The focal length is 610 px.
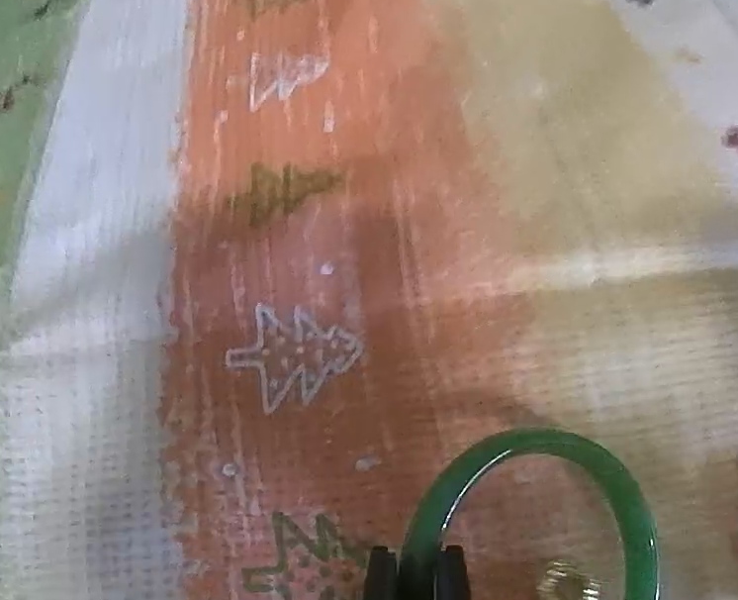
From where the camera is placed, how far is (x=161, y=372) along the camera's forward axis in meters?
0.184

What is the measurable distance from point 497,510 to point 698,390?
0.077 metres

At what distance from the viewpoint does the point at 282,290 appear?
0.650 feet

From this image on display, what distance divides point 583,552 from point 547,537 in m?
0.012

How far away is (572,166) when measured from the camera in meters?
0.218

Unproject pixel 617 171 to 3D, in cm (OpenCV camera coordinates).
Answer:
(9.3, -5.2, 21.6)

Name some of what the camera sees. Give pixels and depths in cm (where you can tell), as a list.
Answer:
- green bangle (637,550)
- striped blanket (504,164): 22.0 cm

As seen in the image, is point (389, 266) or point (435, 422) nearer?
point (435, 422)

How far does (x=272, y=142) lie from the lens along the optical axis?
0.232 metres

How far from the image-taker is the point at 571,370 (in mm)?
179

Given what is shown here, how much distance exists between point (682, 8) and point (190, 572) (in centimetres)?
34.9

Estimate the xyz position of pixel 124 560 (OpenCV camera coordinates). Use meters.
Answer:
(-0.073, 0.072, 0.154)

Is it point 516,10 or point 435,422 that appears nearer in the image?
point 435,422

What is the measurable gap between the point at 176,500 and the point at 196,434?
0.021 metres

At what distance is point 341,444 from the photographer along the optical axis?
0.173 m

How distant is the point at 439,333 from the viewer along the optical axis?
18.8 cm

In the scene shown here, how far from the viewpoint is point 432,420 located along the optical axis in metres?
0.175

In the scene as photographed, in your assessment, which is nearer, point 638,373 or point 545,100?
point 638,373
